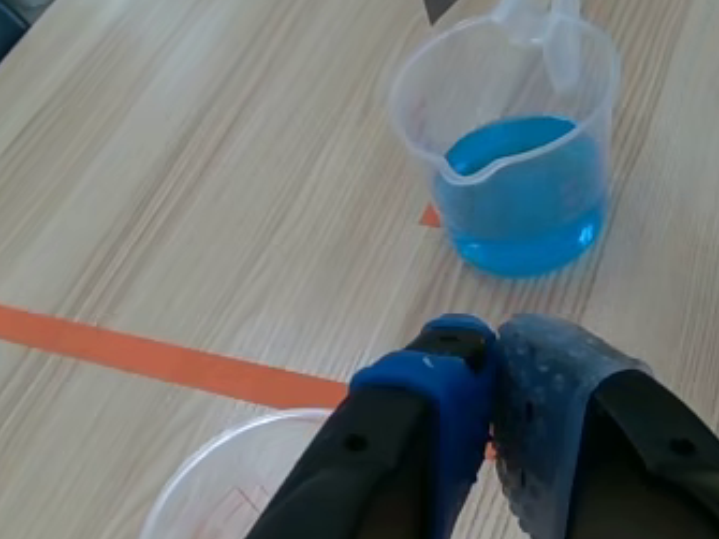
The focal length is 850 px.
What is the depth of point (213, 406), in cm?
39.2
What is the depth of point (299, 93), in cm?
50.9
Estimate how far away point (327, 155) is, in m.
0.471
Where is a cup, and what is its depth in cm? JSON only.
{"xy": [503, 102], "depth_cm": 39.6}
